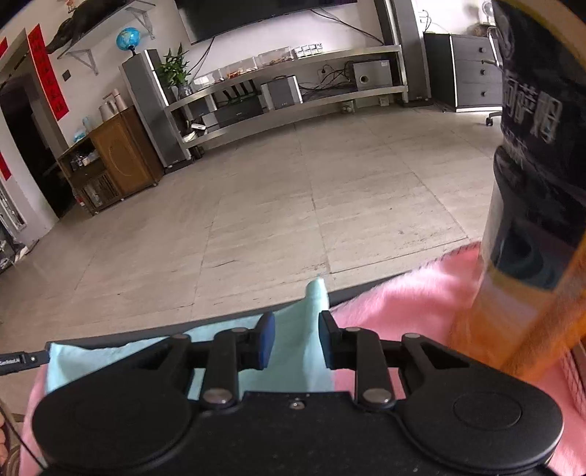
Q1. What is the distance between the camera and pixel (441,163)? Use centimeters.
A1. 103.2 centimeters.

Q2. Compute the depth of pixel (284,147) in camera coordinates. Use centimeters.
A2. 155.3 centimeters.

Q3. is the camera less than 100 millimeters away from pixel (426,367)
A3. Yes.

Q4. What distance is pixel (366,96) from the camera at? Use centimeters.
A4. 156.7 centimeters.

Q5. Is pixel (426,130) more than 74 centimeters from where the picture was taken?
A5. Yes.

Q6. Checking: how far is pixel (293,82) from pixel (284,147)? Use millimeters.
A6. 449 millimeters.

